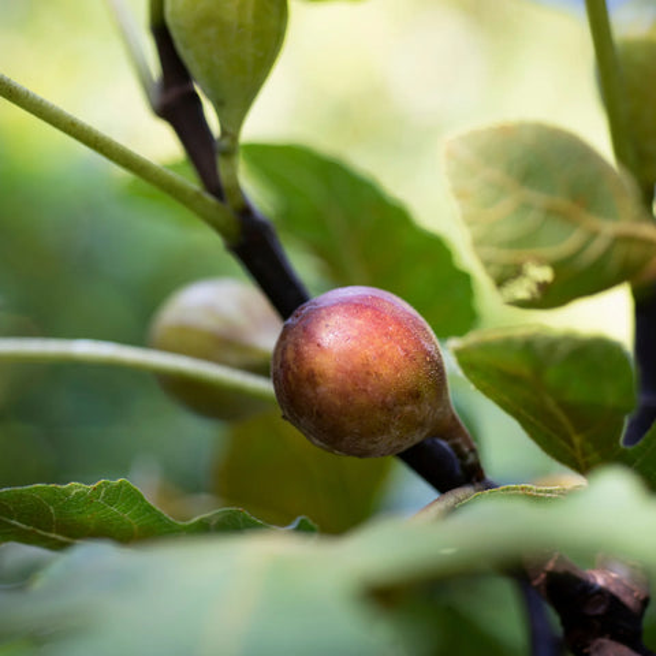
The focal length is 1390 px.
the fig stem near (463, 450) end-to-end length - 16 mm
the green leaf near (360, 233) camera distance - 376 mm
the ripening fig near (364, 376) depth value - 272 mm
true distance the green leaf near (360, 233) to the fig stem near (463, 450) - 101 mm
